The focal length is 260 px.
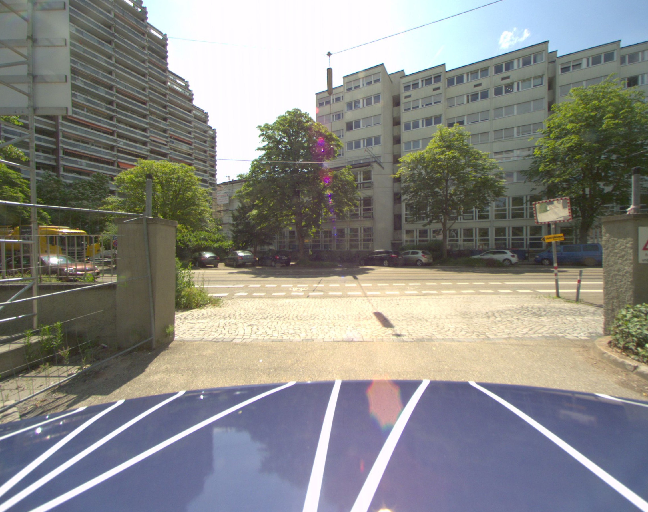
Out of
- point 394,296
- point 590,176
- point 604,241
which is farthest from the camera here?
point 590,176

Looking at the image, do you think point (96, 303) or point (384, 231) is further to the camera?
point (384, 231)

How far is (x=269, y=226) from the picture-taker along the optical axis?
2667 cm

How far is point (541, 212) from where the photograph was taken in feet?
25.1

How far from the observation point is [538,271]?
16468 mm

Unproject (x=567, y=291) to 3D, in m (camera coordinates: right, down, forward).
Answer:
(9.39, 1.38, 9.48)

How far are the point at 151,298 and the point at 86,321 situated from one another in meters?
1.02

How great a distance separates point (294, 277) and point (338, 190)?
10614 mm

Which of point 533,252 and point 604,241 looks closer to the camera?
point 604,241

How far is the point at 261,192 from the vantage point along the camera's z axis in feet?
80.0

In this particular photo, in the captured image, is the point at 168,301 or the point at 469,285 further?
the point at 469,285

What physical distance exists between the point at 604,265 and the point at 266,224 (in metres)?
26.2

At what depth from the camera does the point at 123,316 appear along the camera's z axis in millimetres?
3926

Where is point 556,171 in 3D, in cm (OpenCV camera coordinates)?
(2515, -910, 2635)

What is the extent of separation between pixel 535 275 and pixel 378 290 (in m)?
10.6

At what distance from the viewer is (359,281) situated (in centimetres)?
1307

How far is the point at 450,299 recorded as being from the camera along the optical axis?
28.6ft

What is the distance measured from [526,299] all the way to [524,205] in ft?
94.1

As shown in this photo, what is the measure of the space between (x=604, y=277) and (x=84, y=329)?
26.1ft

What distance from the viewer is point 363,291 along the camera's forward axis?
34.7 ft

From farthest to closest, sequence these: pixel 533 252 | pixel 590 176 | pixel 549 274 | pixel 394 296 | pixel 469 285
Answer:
1. pixel 533 252
2. pixel 590 176
3. pixel 549 274
4. pixel 469 285
5. pixel 394 296

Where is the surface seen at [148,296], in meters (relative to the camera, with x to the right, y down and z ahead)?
(-2.51, 0.59, 3.92)

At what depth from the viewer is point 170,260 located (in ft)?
14.4
